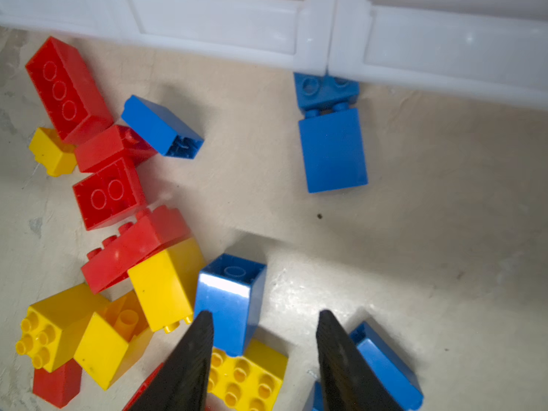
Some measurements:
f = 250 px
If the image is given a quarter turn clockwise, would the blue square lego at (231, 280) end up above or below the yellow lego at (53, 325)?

below

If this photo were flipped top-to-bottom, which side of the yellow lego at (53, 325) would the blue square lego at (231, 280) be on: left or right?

right

